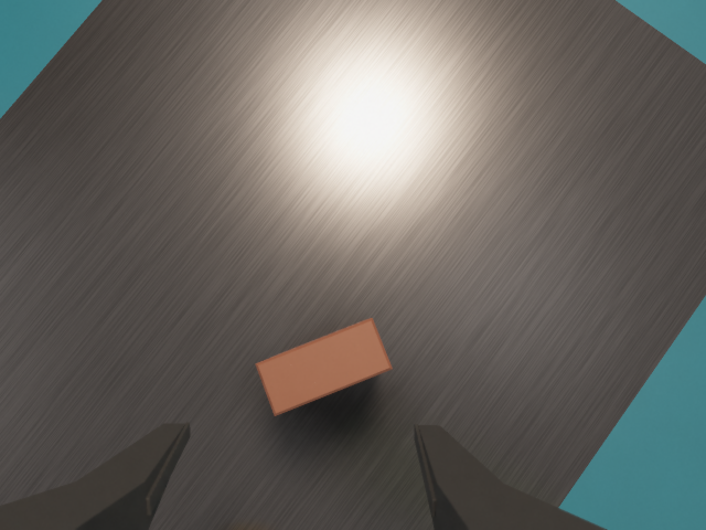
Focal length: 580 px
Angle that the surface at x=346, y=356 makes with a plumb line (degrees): 90°
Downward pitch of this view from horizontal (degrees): 84°
